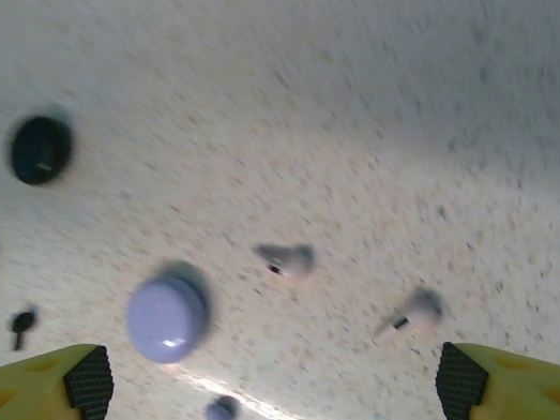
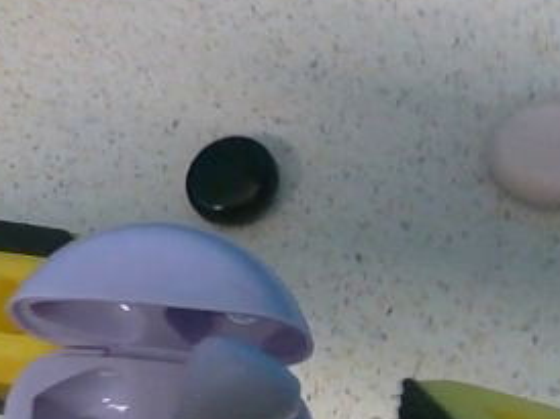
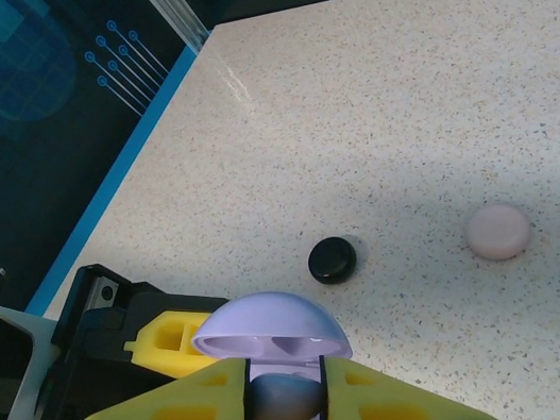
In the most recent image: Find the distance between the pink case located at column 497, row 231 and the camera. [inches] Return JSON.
{"value_in": 13.4}
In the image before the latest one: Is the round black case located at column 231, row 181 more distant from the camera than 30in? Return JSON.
{"value": false}
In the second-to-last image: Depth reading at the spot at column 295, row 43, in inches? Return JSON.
{"value_in": 18.2}
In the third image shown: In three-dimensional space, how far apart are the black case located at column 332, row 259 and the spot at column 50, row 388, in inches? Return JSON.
{"value_in": 11.4}
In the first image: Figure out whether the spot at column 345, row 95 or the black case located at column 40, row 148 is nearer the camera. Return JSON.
{"value": "spot at column 345, row 95"}
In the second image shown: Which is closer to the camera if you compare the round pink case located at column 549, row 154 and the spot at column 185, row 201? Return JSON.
{"value": "round pink case located at column 549, row 154"}
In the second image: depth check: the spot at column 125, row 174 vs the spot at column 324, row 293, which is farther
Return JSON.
{"value": "spot at column 125, row 174"}
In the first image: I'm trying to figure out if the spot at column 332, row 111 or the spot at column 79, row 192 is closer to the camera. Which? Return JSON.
{"value": "spot at column 332, row 111"}
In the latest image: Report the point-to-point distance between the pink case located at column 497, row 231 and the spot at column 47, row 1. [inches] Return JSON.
{"value_in": 28.7}
